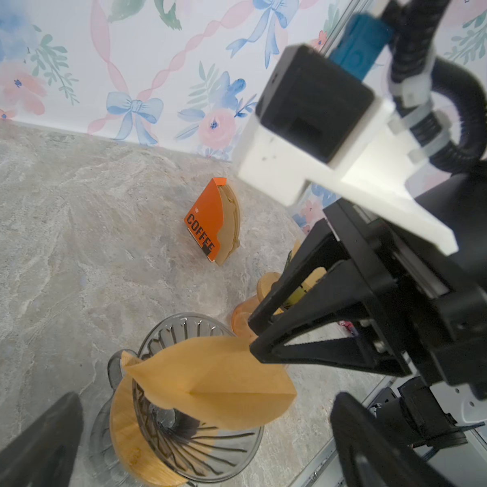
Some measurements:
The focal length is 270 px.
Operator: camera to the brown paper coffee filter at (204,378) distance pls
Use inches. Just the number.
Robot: 6.9
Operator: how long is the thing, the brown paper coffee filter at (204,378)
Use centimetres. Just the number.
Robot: 10.5
